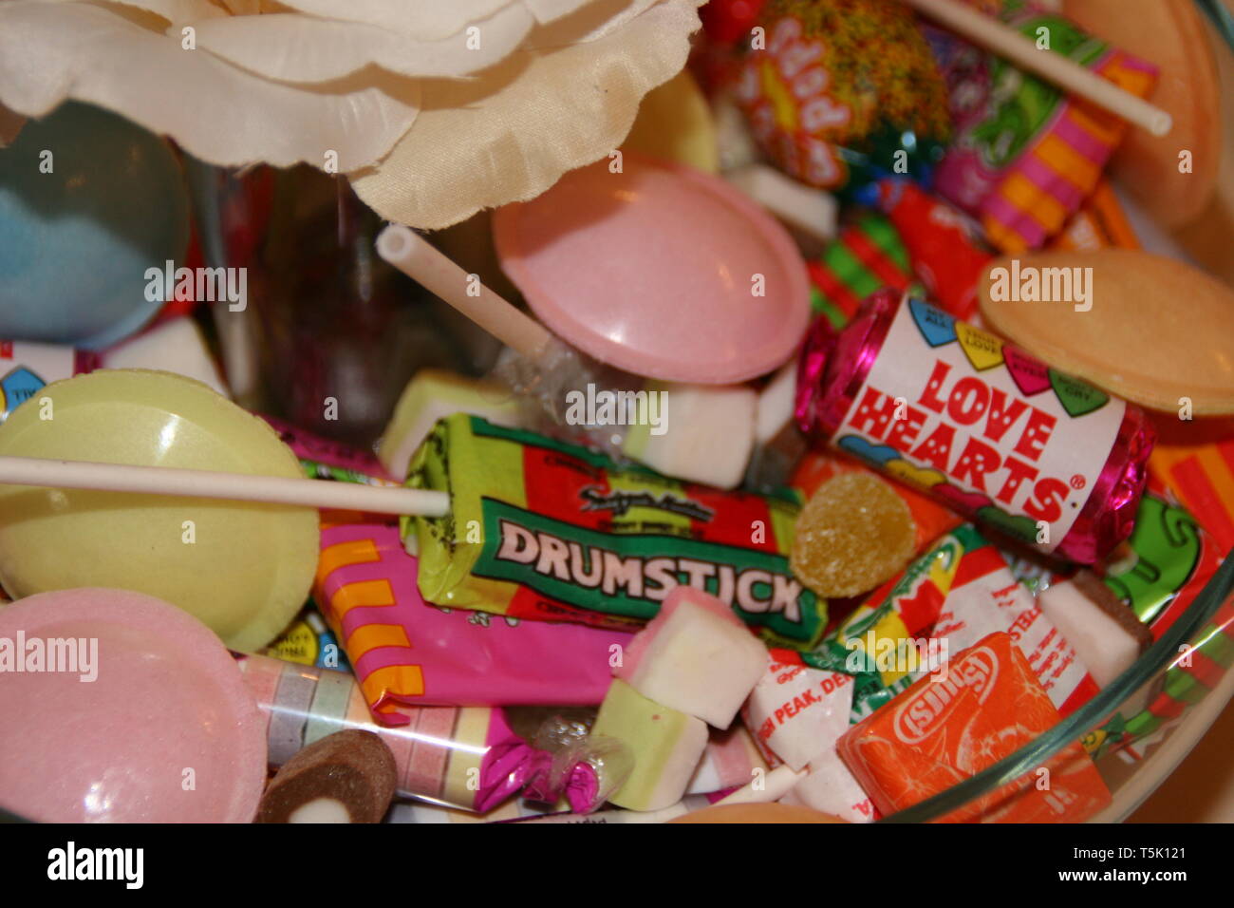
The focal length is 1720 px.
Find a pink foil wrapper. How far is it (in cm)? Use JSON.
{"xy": [854, 366], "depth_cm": 17.8}
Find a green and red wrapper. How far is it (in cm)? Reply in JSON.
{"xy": [596, 537], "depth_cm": 17.7}
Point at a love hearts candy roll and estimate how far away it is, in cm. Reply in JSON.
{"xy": [976, 426], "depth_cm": 17.6}
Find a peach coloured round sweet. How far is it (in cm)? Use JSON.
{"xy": [659, 272], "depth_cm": 17.9}
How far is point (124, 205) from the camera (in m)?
0.175
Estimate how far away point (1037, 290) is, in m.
0.186
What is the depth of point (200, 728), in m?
0.157
